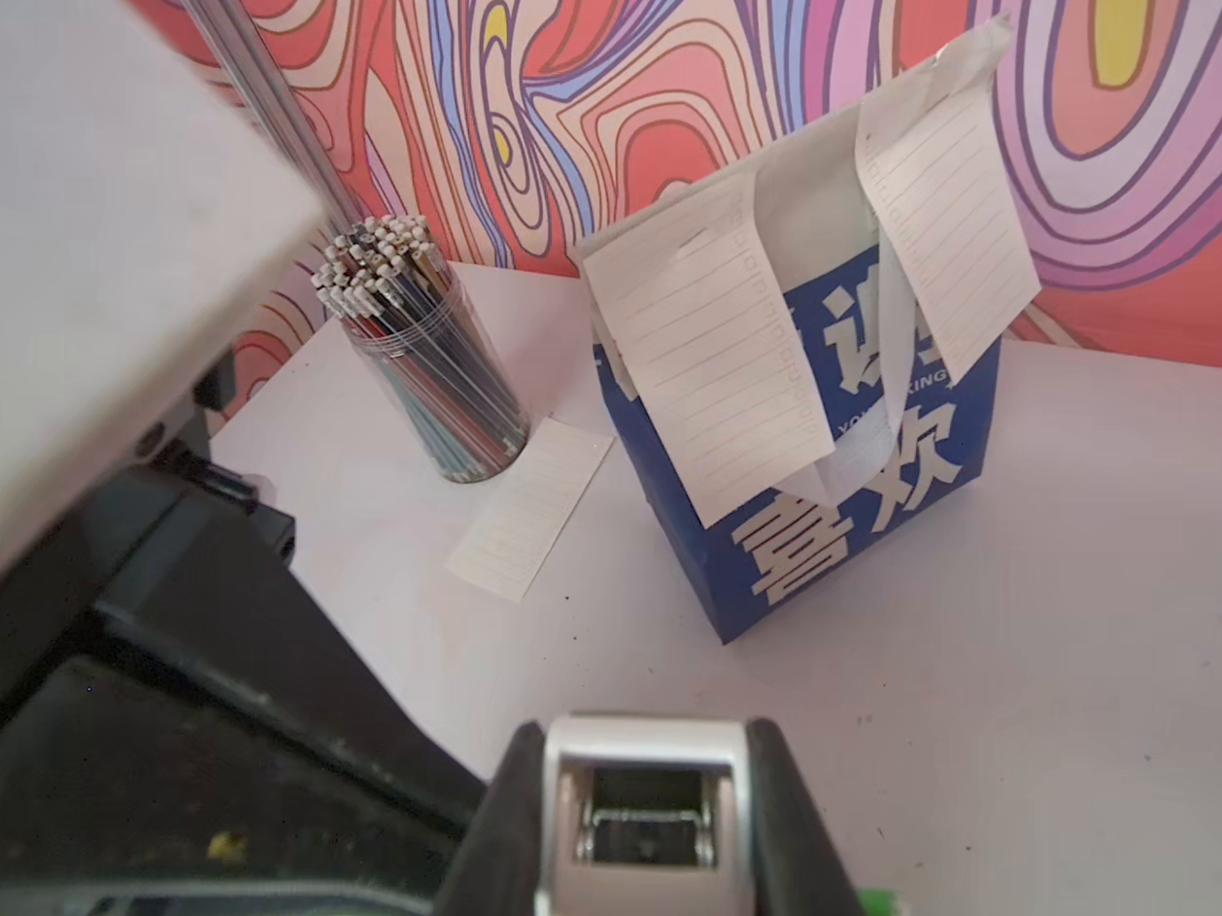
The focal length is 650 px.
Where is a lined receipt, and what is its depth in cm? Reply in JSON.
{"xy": [689, 296], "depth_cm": 25.8}
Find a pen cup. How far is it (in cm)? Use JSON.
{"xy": [436, 360], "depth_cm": 44.5}
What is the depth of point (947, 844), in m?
0.313
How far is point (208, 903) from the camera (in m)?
0.108
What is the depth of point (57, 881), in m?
0.084
